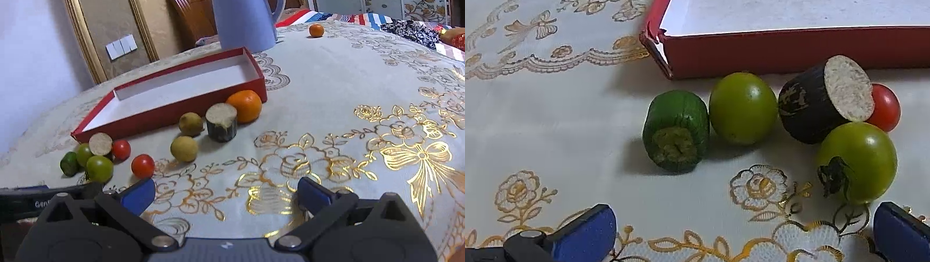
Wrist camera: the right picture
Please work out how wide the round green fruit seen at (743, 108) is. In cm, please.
about 3.2 cm

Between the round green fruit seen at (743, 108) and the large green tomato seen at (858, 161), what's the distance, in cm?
about 5.9 cm

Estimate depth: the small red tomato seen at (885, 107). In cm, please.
about 18.7 cm

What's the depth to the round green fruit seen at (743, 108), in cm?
about 18.3 cm

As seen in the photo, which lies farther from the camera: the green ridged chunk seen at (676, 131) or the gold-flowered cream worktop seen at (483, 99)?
the gold-flowered cream worktop

